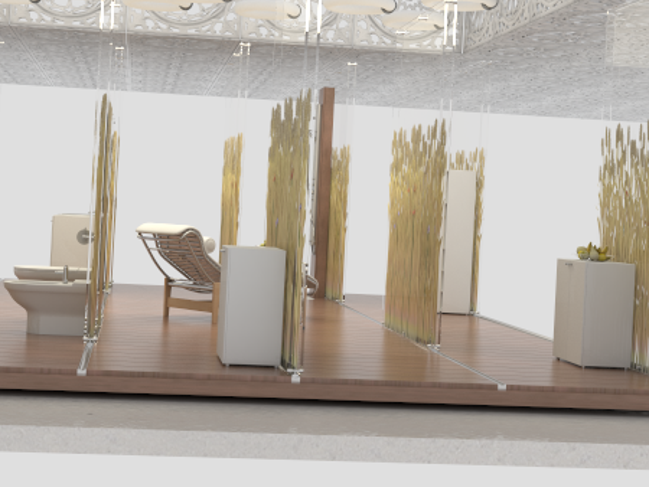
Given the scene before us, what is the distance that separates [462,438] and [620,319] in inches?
101

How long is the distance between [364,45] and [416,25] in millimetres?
3639

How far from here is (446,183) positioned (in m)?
9.47

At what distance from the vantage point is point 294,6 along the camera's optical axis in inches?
320

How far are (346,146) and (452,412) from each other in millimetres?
6747

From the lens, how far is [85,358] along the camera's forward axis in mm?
7986

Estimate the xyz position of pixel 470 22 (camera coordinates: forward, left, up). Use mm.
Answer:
(13891, -1590, 2408)

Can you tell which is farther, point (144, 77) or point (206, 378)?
point (144, 77)

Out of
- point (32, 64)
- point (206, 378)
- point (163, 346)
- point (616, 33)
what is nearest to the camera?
point (206, 378)

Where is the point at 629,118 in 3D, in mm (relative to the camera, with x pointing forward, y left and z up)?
(9127, -2163, 887)

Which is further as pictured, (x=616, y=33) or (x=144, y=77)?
(x=144, y=77)

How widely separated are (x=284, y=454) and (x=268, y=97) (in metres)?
14.5

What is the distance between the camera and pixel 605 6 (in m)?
10.6

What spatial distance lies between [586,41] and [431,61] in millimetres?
3381

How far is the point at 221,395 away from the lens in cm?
746

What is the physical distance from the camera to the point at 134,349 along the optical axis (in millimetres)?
8519

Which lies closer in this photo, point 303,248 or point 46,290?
point 303,248

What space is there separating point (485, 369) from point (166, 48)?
7604 mm

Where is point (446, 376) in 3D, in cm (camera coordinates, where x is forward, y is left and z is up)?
(798, -75, -82)

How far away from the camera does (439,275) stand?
31.4ft

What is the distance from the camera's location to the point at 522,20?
12.0m

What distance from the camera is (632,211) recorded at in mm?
9010

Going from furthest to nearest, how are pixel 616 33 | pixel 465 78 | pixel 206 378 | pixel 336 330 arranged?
pixel 465 78 > pixel 336 330 > pixel 616 33 > pixel 206 378
